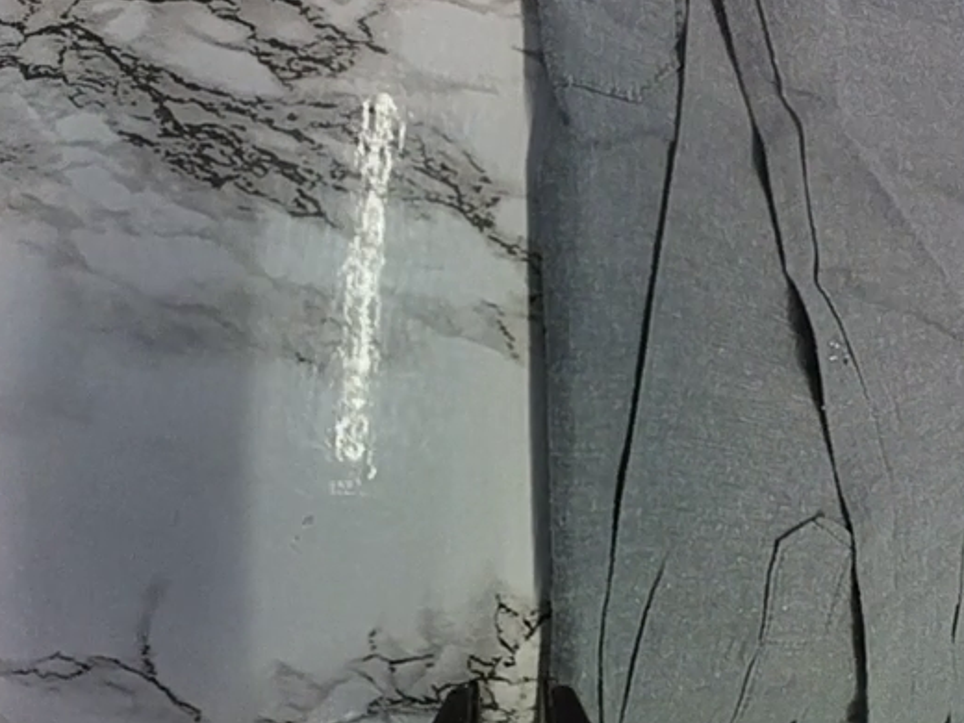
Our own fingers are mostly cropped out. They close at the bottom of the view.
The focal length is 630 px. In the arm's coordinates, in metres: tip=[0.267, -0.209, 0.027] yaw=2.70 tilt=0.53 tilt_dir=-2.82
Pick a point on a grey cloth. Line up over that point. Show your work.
Grey cloth: at (794, 214)
Where the gripper would land: (469, 660)
Gap right in the picture ~ 0.079 m
Gap up in the picture ~ 0.090 m
Picture right, in the arm's axes = (cos(yaw), sin(yaw)) = (cos(2.70), sin(2.70)) = (-0.904, 0.427)
Picture up, in the arm's axes = (-sin(yaw), cos(yaw)) = (-0.427, -0.904)
Move = gap right * picture right + gap up * picture up = 0.079 * (-0.904, 0.427) + 0.090 * (-0.427, -0.904) = (-0.110, -0.048) m
New position = tip + move = (0.267, -0.209) + (-0.110, -0.048) = (0.157, -0.257) m
Distance to move = sqrt((-0.110)**2 + (-0.048)**2) = 0.120 m
Lined up to begin with (within 0.02 m)? 0.120 >= 0.02, so no
